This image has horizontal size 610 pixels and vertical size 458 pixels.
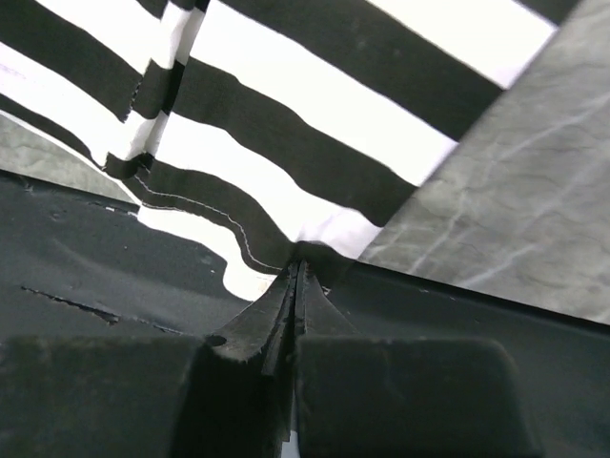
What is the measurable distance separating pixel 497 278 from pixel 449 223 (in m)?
0.031

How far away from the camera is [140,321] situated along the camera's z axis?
0.639ft

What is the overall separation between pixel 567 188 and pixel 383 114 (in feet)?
0.221

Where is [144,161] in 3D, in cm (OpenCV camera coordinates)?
(-6.6, -2.5, 14.5)

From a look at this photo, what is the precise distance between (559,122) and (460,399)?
0.386 ft

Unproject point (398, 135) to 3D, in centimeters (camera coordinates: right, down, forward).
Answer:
(2.8, -3.0, 12.2)

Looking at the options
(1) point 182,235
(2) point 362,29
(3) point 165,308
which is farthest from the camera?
(3) point 165,308

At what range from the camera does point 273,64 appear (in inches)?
4.63

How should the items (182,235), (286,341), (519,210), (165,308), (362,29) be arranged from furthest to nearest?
(165,308)
(182,235)
(519,210)
(362,29)
(286,341)

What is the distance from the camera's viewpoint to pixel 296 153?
0.421 feet

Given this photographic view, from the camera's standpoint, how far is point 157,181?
0.471 ft

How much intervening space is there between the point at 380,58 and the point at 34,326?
9.23 inches

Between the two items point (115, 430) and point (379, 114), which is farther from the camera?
point (379, 114)

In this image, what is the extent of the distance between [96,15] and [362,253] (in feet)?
0.411

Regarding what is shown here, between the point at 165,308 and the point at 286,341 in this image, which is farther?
the point at 165,308

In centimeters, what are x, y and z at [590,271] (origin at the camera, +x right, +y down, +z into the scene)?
(10.3, 1.6, 13.7)

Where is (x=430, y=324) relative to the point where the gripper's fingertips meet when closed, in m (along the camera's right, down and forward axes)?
(0.056, 0.024, 0.012)

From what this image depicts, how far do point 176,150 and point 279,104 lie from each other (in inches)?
1.68

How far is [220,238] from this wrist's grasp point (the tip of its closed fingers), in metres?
0.036

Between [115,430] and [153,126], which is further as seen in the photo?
[153,126]

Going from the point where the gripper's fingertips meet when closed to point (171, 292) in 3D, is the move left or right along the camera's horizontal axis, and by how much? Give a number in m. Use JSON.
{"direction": "left", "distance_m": 0.064}

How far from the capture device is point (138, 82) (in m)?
0.126

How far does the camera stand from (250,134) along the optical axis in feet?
0.426

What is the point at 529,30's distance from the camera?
0.105m

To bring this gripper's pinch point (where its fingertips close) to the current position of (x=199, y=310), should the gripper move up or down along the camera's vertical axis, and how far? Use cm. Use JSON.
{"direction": "down", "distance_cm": 2.3}

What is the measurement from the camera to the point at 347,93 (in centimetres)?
11.8

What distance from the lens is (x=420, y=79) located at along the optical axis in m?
0.113
